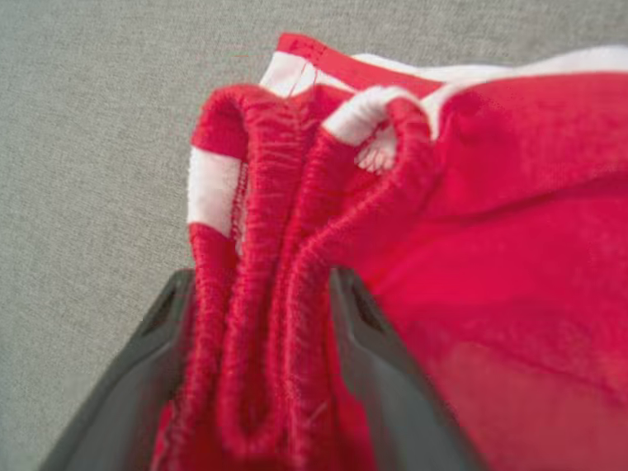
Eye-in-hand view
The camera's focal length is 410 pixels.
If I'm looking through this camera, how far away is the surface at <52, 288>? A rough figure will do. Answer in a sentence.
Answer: From the viewpoint of this photo, the surface at <52, 288> is 19 cm away.
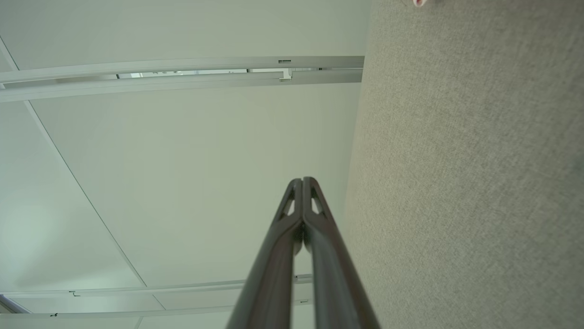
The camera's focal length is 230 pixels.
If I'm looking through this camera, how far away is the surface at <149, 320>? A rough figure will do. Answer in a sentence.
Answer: From the viewpoint of this photo, the surface at <149, 320> is 118 cm away.
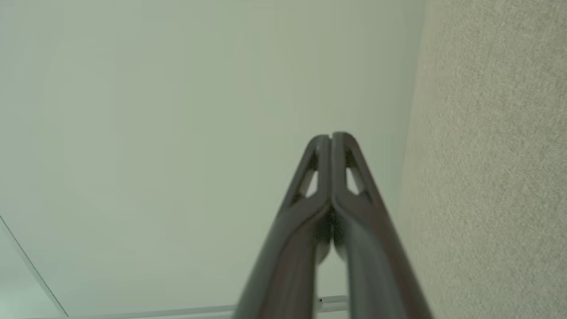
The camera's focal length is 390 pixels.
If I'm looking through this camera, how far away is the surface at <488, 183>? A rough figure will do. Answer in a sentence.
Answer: From the viewpoint of this photo, the surface at <488, 183> is 25 cm away.
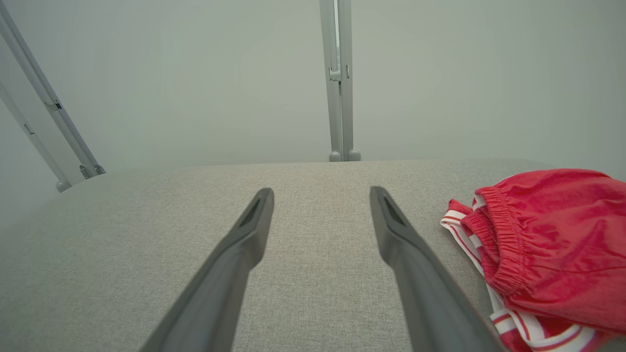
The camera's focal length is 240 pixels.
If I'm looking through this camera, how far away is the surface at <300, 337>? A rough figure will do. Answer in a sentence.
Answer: From the viewpoint of this photo, the surface at <300, 337> is 21 cm away.
